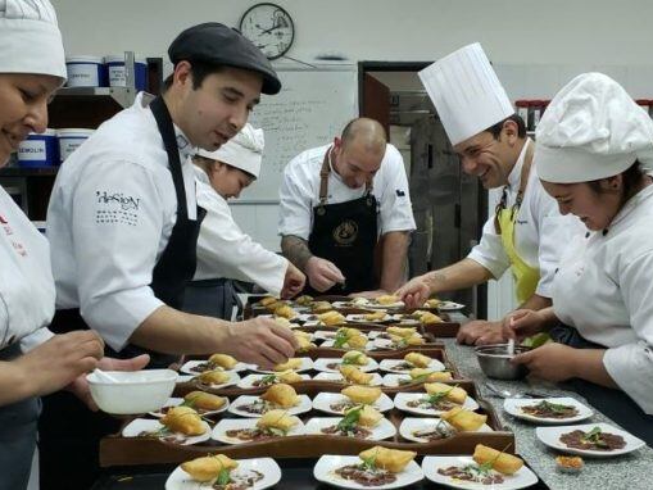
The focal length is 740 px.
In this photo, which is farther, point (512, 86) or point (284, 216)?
point (512, 86)

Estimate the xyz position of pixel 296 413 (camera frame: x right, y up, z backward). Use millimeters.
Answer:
(-64, -365, -1599)

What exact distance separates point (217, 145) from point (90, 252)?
508 mm

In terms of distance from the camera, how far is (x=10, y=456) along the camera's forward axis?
1.28 m

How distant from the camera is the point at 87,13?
17.8 feet

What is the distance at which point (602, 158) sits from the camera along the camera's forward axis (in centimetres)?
185

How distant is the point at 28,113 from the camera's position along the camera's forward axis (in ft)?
4.04

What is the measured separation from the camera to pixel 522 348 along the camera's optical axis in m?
2.14

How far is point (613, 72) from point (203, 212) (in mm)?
4632

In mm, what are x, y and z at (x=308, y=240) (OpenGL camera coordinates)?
(-92, 23, -3771)

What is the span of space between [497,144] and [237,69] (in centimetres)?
117

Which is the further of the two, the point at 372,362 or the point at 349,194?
the point at 349,194

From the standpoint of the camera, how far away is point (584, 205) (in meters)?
1.93

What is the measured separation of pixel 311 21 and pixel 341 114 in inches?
29.2

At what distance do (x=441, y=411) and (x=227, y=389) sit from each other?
0.50 metres

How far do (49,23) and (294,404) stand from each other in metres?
0.92

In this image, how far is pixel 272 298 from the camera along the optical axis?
10.5ft

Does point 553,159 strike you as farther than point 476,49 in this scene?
No

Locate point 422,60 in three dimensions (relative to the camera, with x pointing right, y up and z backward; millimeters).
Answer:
(730, 1397, -5618)

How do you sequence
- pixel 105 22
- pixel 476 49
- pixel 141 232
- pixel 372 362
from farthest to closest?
pixel 105 22
pixel 476 49
pixel 372 362
pixel 141 232

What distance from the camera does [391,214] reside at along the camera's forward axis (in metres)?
3.87

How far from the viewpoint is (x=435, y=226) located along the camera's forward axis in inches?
271

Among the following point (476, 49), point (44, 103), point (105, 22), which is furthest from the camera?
point (105, 22)
